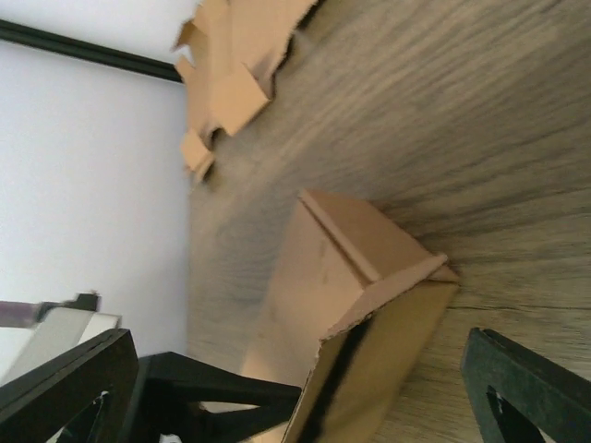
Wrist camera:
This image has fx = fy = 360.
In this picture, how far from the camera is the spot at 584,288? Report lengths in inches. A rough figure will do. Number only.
5
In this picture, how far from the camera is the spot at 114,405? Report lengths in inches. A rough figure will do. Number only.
3
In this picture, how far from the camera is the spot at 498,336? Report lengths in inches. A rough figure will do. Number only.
3
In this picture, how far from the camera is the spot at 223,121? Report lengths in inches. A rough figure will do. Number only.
18
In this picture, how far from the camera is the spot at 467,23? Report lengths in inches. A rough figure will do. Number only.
7
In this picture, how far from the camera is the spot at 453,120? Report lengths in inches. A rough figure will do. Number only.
7
